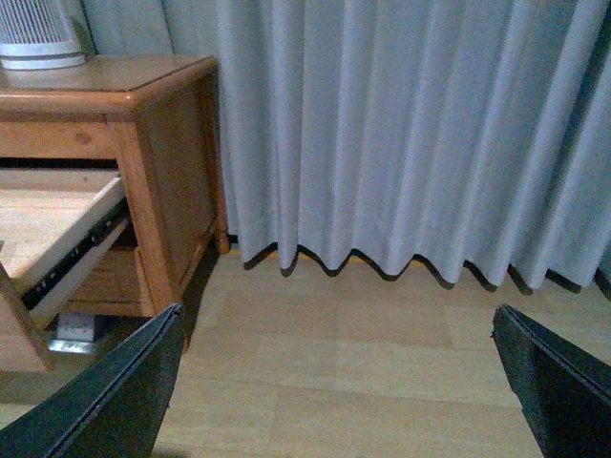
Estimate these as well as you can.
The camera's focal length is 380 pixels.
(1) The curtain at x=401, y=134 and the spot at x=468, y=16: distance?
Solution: 23.3 cm
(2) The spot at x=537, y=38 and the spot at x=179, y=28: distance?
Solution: 66.3 cm
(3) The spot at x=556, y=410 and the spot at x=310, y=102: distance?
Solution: 77.5 cm
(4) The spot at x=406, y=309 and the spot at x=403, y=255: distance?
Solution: 12.8 cm
